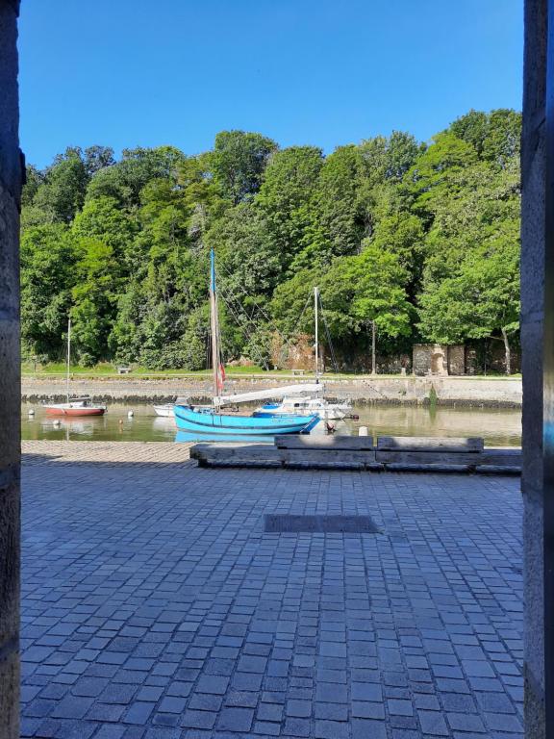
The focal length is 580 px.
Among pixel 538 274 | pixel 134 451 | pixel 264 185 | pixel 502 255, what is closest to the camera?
pixel 538 274

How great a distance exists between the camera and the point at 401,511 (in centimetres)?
766

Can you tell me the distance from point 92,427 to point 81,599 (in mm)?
25923

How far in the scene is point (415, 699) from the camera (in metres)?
3.29

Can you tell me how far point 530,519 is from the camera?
1.77m

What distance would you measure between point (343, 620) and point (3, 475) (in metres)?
3.32

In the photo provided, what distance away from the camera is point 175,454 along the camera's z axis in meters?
12.7

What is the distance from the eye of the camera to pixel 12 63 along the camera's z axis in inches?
68.3

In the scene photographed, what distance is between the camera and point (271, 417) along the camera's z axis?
22641 mm

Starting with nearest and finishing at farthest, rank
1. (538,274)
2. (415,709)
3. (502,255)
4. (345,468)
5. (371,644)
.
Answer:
(538,274) < (415,709) < (371,644) < (345,468) < (502,255)

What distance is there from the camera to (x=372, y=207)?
58.1 meters

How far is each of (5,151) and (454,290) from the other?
4675 cm

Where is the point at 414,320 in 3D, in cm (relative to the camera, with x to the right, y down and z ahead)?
(1196, -424, 5038)

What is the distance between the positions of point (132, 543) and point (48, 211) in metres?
78.5

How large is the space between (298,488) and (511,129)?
6447cm

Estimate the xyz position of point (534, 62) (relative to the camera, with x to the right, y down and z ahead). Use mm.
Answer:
(754, -900, 1691)

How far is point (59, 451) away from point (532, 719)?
41.6ft

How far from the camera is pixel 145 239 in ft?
206

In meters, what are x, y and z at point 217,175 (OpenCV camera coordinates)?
(-7.36, -24.12, 71.88)

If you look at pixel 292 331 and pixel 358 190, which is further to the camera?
pixel 358 190

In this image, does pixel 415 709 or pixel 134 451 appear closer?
pixel 415 709

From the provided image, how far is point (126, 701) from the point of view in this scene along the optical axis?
326cm

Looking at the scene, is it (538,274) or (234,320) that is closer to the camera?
(538,274)
